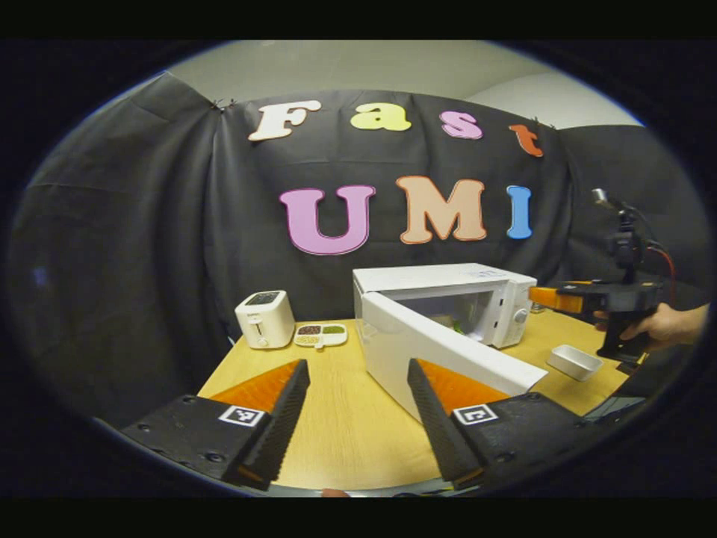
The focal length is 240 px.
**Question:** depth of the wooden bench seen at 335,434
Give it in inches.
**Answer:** The depth is 12.5 in.

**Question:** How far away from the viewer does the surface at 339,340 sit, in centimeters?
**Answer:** Maybe 69.0 cm.

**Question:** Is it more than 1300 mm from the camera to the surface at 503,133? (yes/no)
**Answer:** no

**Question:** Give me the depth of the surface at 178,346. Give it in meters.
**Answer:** Looks like 0.566 m.

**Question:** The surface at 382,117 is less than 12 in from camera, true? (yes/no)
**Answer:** no

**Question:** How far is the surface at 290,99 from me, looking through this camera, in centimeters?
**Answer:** Its depth is about 64.3 cm.

